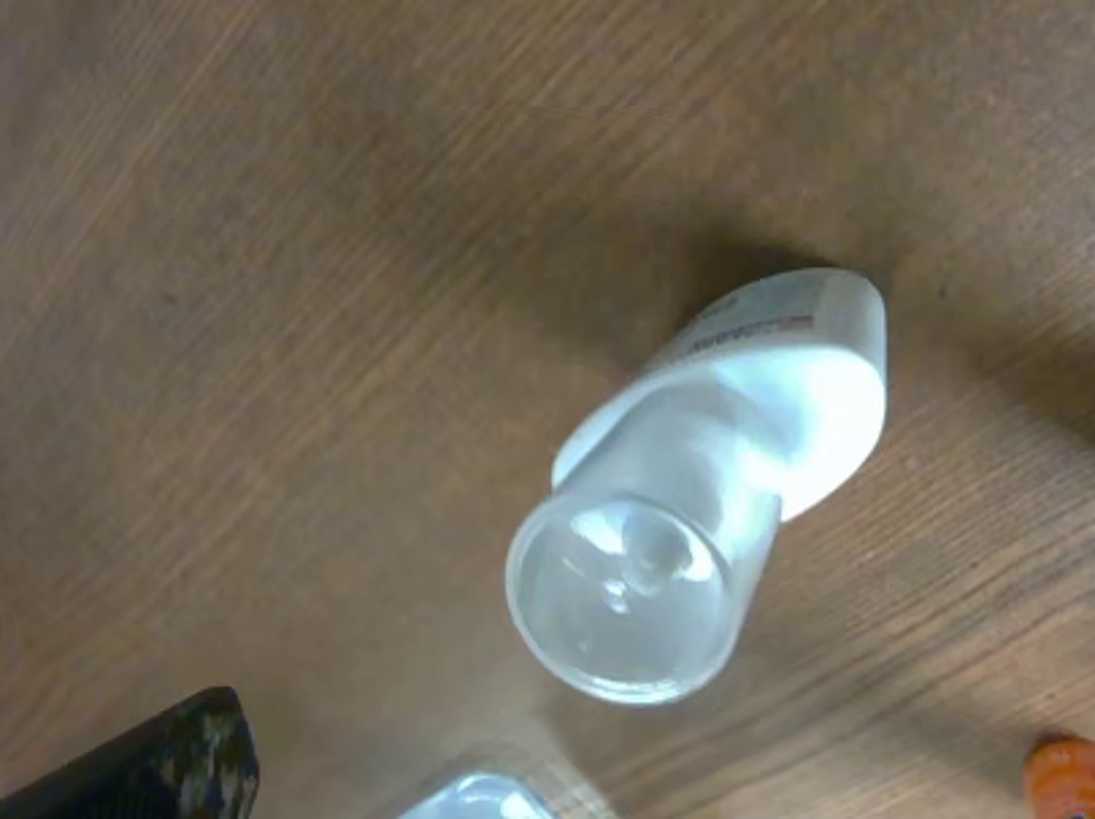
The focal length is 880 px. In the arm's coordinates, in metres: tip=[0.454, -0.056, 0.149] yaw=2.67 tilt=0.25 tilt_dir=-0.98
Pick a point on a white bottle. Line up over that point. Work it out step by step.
White bottle: pixel (736, 433)
Going straight down, the gripper lands at: (690, 665)
Gap right in the image ≈ 0.001 m
Gap up in the image ≈ 0.021 m
Image right, in the arm's axes = (cos(yaw), sin(yaw)) = (cos(2.67), sin(2.67)) = (-0.891, 0.454)
Image up, in the arm's axes = (-sin(yaw), cos(yaw)) = (-0.454, -0.891)
Move = gap right × image right + gap up × image up = 0.001 × (-0.891, 0.454) + 0.021 × (-0.454, -0.891) = (-0.010, -0.018) m
Goal = tip + move = (0.454, -0.056) + (-0.010, -0.018) = (0.444, -0.074) m
Distance to move = √((-0.010)² + (-0.018)²) = 0.021 m
Already lined up (within 0.02 m)? 0.021 ≥ 0.02, so no
